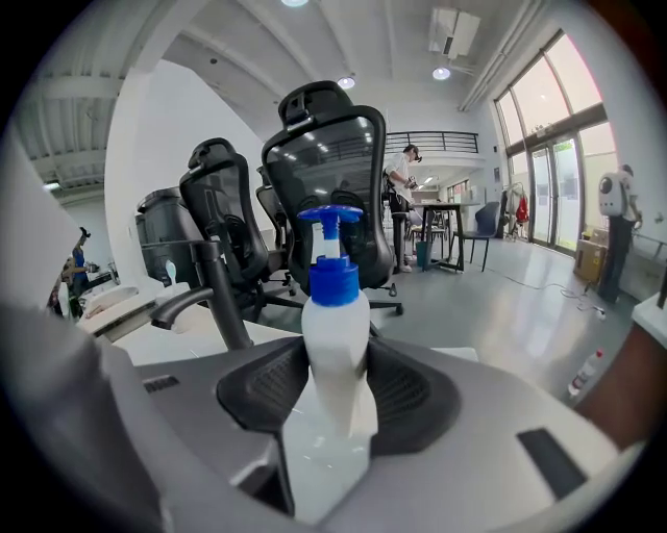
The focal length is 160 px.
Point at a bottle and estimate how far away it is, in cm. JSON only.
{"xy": [337, 309], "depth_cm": 9.1}
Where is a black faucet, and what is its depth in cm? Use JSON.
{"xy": [206, 252], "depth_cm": 16.1}
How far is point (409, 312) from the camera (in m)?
0.965
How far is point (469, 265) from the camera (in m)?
1.647
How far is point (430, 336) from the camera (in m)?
0.731
